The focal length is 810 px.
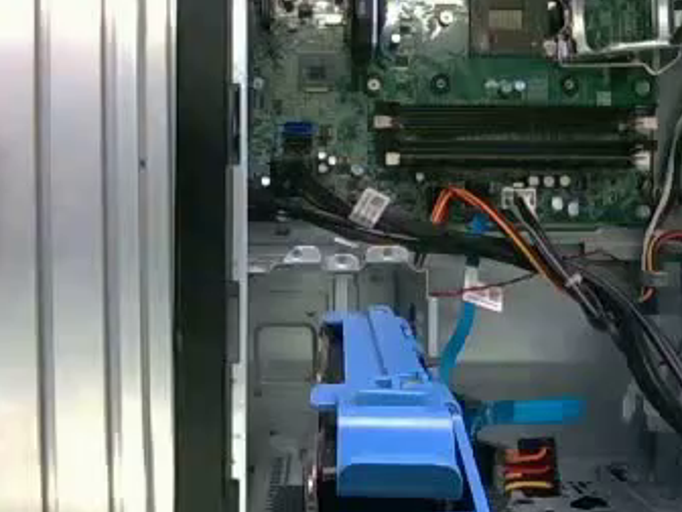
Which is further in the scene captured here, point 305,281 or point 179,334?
point 305,281

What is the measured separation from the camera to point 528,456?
334 millimetres

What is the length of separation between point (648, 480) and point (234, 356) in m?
0.290

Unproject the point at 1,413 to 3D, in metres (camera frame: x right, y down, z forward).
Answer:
(-0.204, 0.094, 0.484)

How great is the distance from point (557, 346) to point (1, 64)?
1.231 feet

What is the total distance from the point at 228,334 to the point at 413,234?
0.417 feet

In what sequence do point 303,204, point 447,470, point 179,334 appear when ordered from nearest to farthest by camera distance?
point 447,470
point 179,334
point 303,204

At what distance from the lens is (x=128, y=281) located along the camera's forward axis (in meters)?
0.483

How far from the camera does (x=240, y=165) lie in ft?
1.024

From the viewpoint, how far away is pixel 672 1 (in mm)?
441

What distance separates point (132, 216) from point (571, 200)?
25.8 cm

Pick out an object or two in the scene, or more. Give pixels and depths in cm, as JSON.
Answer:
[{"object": "carrier", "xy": [396, 490], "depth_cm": 11.5}]

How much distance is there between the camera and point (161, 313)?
0.484 metres

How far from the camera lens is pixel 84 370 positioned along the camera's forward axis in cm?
48.4

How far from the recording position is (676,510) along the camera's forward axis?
0.423m

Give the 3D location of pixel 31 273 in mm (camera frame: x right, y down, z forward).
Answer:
(-186, 10, 482)

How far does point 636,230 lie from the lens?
479mm

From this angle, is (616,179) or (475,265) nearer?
(475,265)
